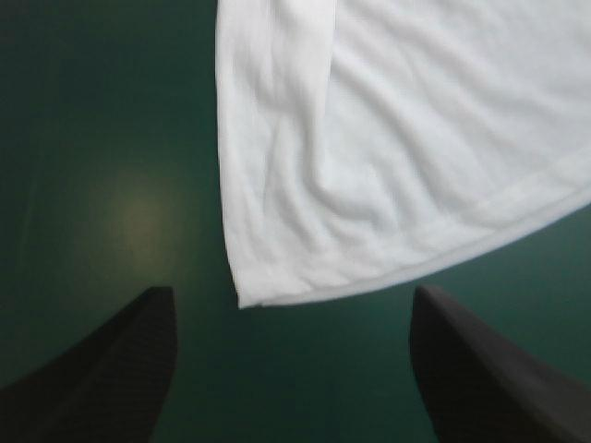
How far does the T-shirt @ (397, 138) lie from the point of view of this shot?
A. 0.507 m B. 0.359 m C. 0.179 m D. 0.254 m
D

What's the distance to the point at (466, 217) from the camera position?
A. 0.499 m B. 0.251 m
B

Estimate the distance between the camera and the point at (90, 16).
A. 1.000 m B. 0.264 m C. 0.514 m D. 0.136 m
B

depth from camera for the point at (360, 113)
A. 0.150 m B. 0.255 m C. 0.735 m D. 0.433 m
B

